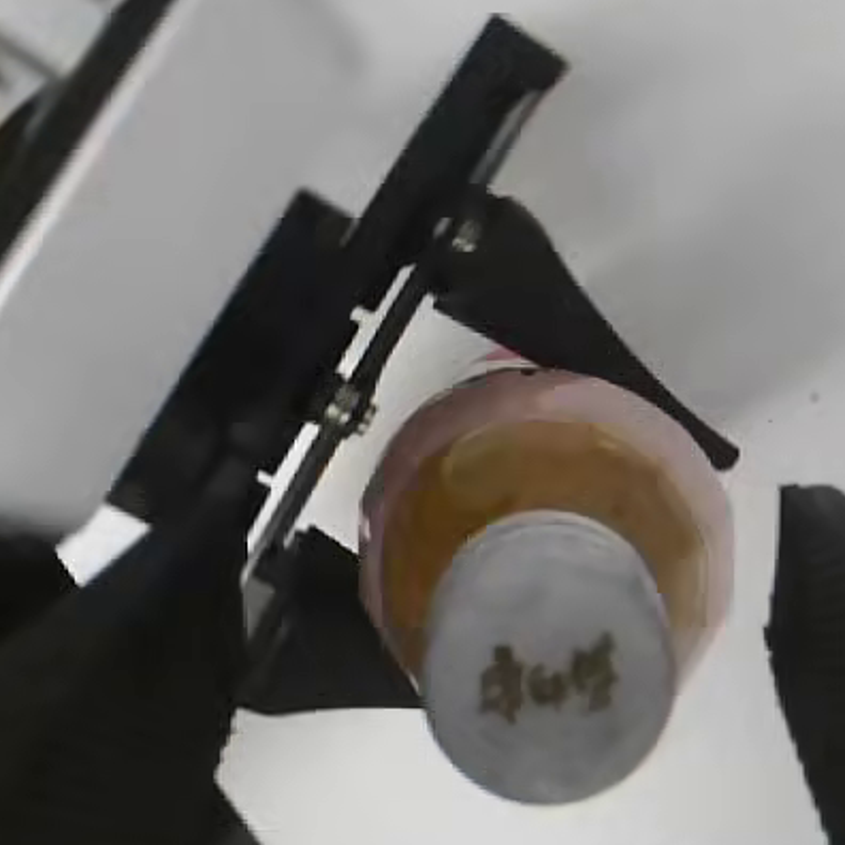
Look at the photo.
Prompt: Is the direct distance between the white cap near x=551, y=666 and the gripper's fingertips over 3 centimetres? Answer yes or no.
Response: No

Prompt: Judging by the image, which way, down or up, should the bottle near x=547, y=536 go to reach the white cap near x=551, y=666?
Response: Down

